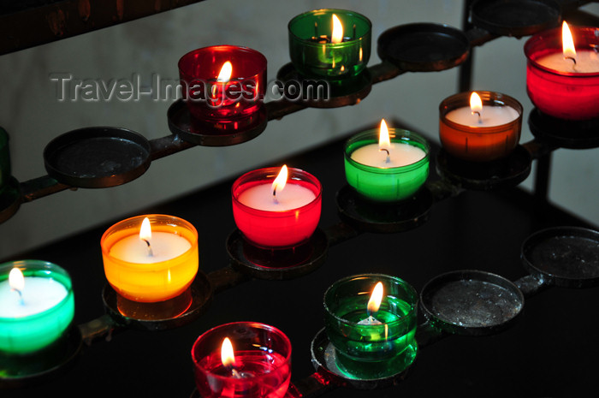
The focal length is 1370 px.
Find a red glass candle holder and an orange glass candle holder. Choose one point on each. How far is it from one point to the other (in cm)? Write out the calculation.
Red glass candle holder: at (275, 219), depth ≈ 84.9 cm
Orange glass candle holder: at (154, 265), depth ≈ 81.5 cm
Difference in the image plane ≈ 7.7 cm
Depth difference = 84.9 - 81.5 = 3.4 cm
Total distance = √(difference in the image plane² + depth difference²) = √(7.7² + 3.4²) = 8.4 cm
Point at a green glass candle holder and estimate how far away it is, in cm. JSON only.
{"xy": [376, 335], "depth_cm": 83.4}
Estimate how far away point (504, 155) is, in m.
0.929
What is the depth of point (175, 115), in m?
0.883
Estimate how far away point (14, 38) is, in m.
0.747
